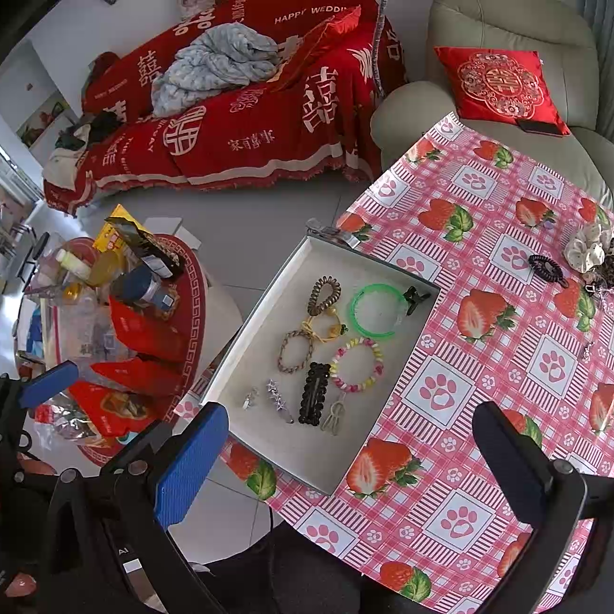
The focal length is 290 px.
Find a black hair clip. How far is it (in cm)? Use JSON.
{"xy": [319, 374], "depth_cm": 36.5}
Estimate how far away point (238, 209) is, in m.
1.229
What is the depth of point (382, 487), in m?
0.315
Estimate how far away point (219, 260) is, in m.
1.148
